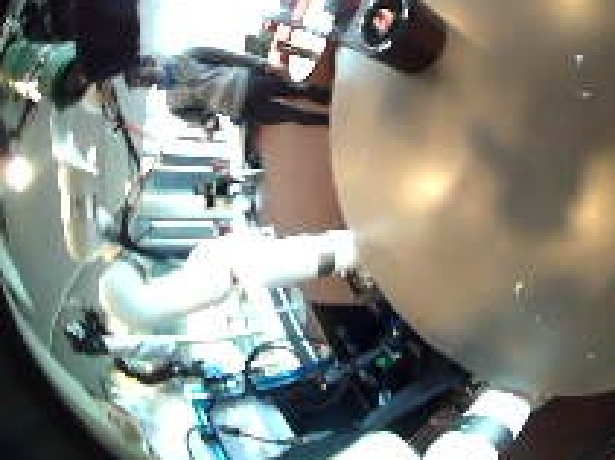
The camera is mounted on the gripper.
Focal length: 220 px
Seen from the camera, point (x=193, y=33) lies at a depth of 114 in.
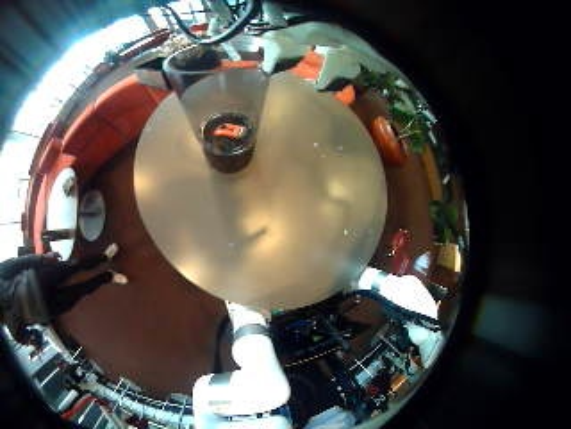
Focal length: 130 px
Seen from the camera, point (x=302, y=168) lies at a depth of 12 in.
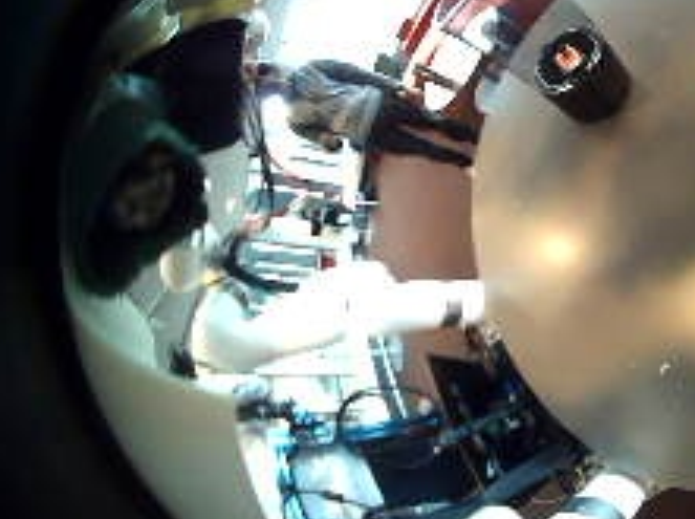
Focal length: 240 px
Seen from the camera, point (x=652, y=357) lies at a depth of 4 in.
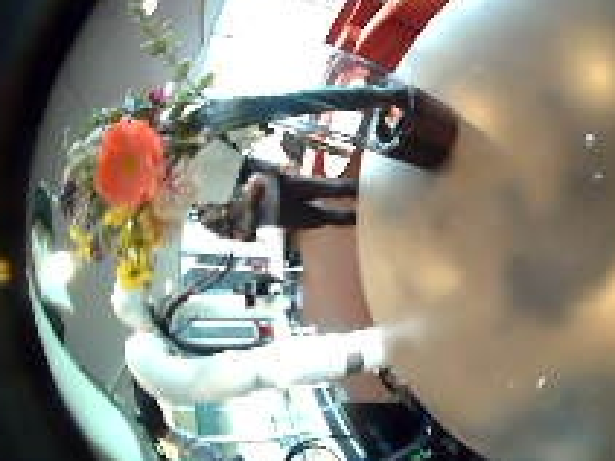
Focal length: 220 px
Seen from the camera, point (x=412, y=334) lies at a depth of 13 in.
